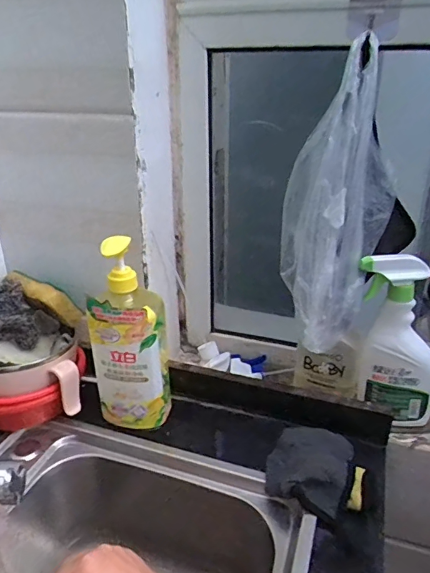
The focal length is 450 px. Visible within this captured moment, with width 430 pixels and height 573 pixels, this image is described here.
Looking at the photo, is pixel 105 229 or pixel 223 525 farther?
pixel 105 229

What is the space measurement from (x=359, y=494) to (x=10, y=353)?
49.7 cm

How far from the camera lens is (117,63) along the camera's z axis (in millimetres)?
522

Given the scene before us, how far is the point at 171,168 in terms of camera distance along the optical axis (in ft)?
2.172

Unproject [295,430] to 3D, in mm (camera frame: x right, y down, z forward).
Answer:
(107, 191, 592)

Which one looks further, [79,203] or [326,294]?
[79,203]

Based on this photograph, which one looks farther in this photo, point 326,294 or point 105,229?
point 105,229

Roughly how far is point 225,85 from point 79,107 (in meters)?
0.689

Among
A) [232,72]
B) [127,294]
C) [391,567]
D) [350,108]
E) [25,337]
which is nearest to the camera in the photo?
[350,108]

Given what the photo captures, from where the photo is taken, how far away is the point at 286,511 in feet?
1.704

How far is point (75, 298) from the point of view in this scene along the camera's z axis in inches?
28.66

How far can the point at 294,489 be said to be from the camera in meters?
0.511

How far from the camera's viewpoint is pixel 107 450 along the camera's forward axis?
597 mm

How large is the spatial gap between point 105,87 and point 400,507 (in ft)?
2.327

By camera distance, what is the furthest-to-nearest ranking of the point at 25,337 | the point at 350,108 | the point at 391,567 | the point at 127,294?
the point at 391,567
the point at 25,337
the point at 127,294
the point at 350,108

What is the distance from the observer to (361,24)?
49.7 cm

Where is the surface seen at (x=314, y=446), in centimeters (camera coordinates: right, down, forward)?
(12.4, 20.1, 56.4)

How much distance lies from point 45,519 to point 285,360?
41.3 cm

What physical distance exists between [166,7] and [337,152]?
0.290m

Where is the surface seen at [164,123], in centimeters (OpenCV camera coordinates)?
(-7.0, -22.6, 62.1)

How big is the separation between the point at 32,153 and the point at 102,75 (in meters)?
0.149

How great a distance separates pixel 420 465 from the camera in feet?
2.022

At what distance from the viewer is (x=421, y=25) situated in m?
0.440
